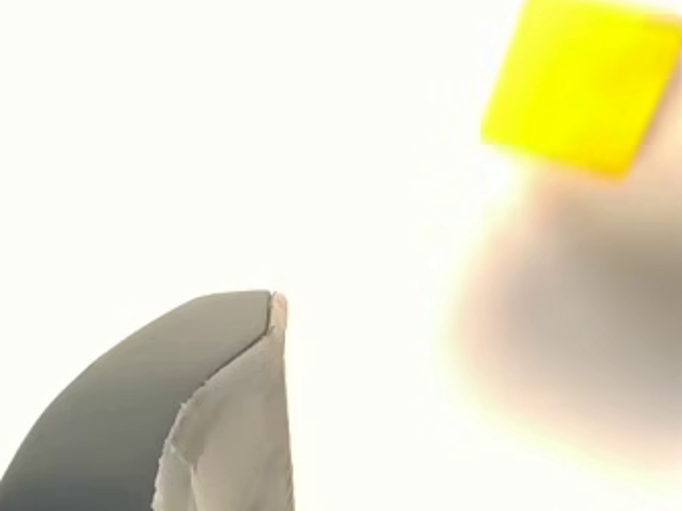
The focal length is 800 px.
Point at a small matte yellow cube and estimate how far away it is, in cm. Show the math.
Pixel: (591, 62)
Endpoints: (507, 58), (658, 101)
Apparent size = √((658 - 507)² + (101 - 58)²) = 157 px
Physical size ≈ 4.4 cm
Depth = focal length × physical size / apparent size = 800 × 4.4 / 157 = 22.4 cm
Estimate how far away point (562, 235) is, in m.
0.252
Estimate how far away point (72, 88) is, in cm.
27.2
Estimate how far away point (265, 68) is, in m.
0.254
